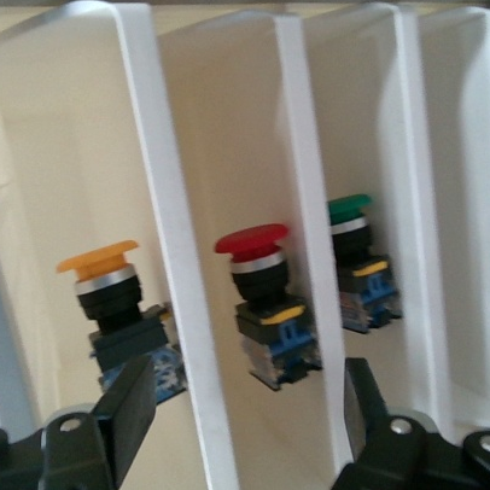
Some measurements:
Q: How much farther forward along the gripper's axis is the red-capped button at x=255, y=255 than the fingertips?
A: To be level with the red-capped button at x=255, y=255, the gripper must still advance 7.0 centimetres.
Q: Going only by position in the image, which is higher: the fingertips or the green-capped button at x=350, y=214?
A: The green-capped button at x=350, y=214 is higher in the image.
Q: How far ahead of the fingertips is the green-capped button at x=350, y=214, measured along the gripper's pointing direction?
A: The green-capped button at x=350, y=214 lies ahead of the gripper tips, along the gripper axis, by 11.6 centimetres.
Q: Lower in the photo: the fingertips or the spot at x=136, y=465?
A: In the photo, the spot at x=136, y=465 appears lower than the fingertips.
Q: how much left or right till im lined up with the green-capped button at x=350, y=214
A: Relative to the jaws, the side-to-side position of the green-capped button at x=350, y=214 is 5.3 centimetres to the right.
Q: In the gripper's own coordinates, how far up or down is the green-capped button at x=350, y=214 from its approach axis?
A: The TCP, moving up or down in the gripper frame to center on the green-capped button at x=350, y=214, needs to go 5.4 centimetres up.
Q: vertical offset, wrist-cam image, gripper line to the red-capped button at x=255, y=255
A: The gripper's vertical error to the red-capped button at x=255, y=255, expressed in its own frame, is 3.8 centimetres up.
